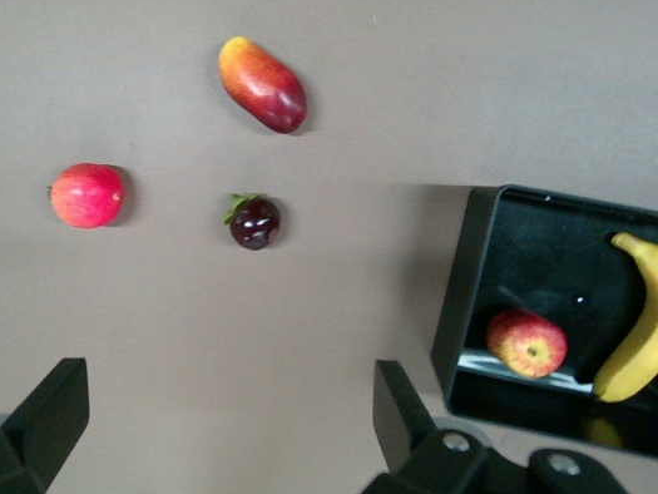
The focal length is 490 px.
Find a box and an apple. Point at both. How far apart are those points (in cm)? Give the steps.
Box: pixel (537, 252), depth ≈ 56.3 cm
Apple: pixel (528, 342), depth ≈ 51.2 cm
Offset in the image plane ≈ 9.8 cm
Depth offset = 56.3 - 51.2 = 5.1 cm
Total distance = √(offset in the image plane² + depth offset²) = √(9.8² + 5.1²) = 11.0 cm
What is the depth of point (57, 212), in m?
0.56
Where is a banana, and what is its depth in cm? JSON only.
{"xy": [628, 370], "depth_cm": 53.5}
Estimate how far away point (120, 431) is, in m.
0.64
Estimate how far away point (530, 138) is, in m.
0.55
